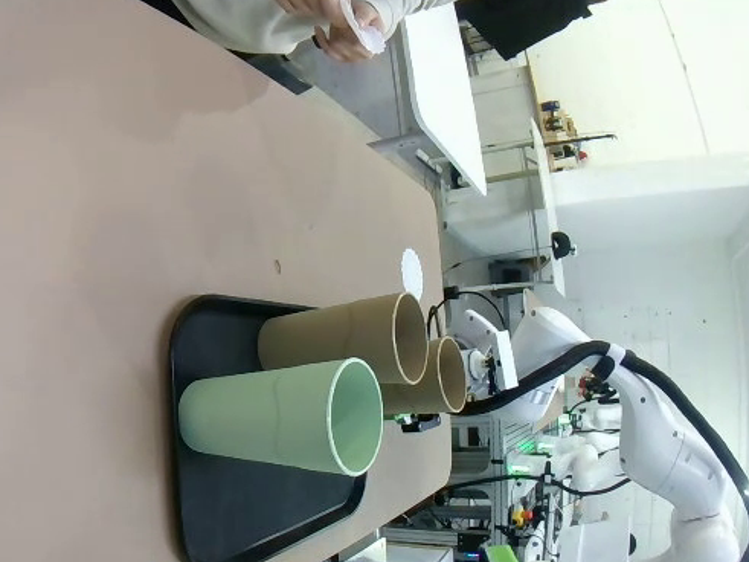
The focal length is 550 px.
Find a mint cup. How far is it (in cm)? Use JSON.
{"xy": [311, 417], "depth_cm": 37.7}
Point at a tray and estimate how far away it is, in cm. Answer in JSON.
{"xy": [244, 509], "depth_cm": 53.3}
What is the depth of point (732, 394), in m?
4.019
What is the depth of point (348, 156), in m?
0.773
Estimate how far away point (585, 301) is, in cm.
479.0
